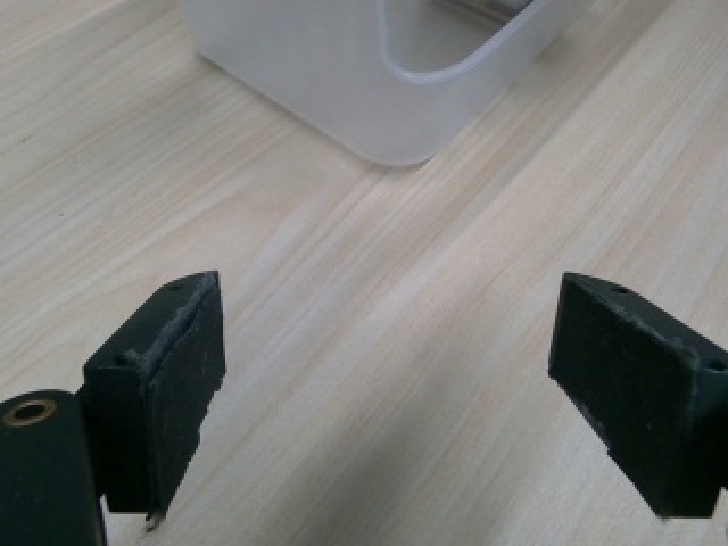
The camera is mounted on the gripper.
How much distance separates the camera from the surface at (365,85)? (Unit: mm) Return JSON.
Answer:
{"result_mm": 154}
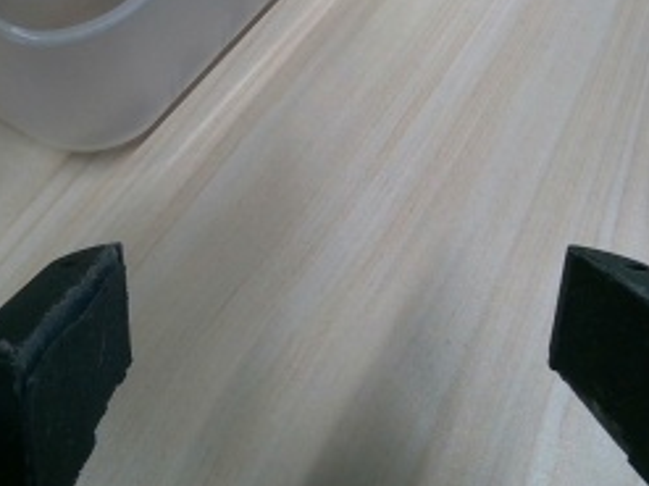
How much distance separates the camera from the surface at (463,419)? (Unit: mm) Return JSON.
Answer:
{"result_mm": 137}
